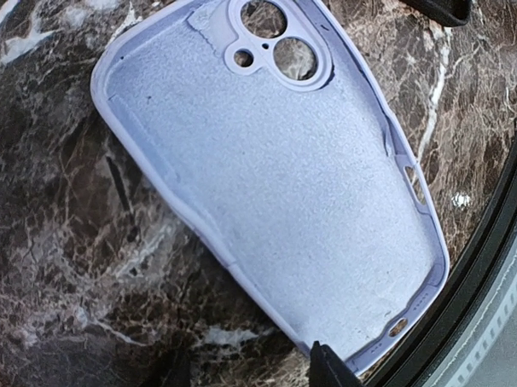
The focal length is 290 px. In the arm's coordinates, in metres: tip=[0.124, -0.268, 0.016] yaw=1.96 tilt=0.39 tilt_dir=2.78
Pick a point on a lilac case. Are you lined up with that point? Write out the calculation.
Lilac case: at (281, 168)
Spot straight below the gripper: (243, 348)
Offset right in the picture ≈ 0.013 m
Offset up in the picture ≈ 0.065 m
Picture right, in the arm's axes = (cos(yaw), sin(yaw)) = (cos(1.96), sin(1.96)) = (-0.379, 0.925)
Picture up, in the arm's axes = (-sin(yaw), cos(yaw)) = (-0.925, -0.379)
Move = offset right × picture right + offset up × picture up = 0.013 × (-0.379, 0.925) + 0.065 × (-0.925, -0.379) = (-0.065, -0.013) m
Goal = tip + move = (0.124, -0.268) + (-0.065, -0.013) = (0.059, -0.281) m
Length of the move = √((-0.065)² + (-0.013)²) = 0.066 m
Lined up (within 0.02 m)? 0.066 ≥ 0.02, so no
